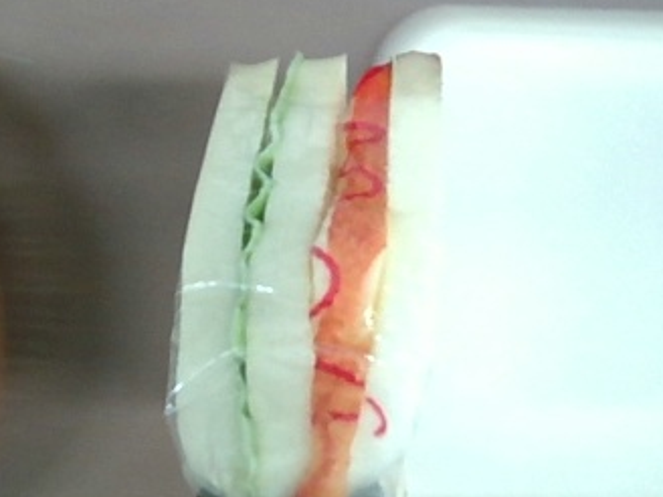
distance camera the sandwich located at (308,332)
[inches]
I'd estimate 5 inches.

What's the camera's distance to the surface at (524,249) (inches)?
It's roughly 15 inches from the lens.

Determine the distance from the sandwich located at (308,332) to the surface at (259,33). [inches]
Close to 10 inches.

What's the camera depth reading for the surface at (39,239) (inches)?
It's about 15 inches away.

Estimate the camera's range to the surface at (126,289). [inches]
About 15 inches from the camera.

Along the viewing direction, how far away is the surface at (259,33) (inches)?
About 14 inches from the camera.

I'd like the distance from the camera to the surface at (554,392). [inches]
Maybe 16 inches.

